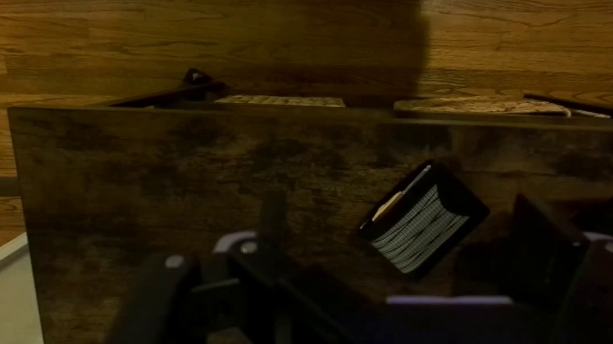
The actual distance between point (285, 61) and the wallet located at (425, 222) is close to 84 centimetres.
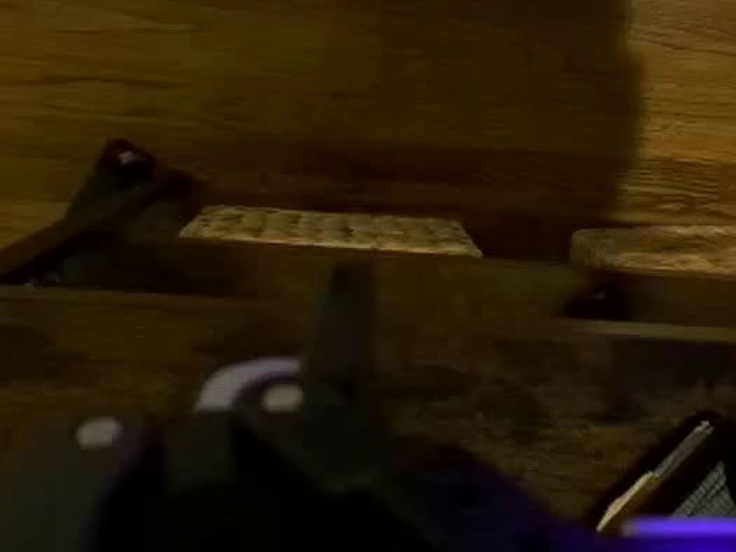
The actual distance between point (111, 241) and point (143, 101) is close to 47 centimetres.
